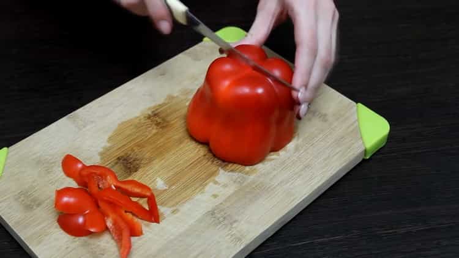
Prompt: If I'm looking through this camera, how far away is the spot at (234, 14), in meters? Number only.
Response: 0.870

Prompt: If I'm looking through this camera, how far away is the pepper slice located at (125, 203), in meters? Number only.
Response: 0.660

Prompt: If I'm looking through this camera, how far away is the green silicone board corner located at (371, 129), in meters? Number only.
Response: 0.737

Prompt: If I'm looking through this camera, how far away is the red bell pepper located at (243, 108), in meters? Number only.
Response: 0.691

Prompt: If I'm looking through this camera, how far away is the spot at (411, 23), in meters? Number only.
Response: 0.875

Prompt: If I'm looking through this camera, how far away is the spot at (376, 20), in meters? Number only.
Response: 0.879

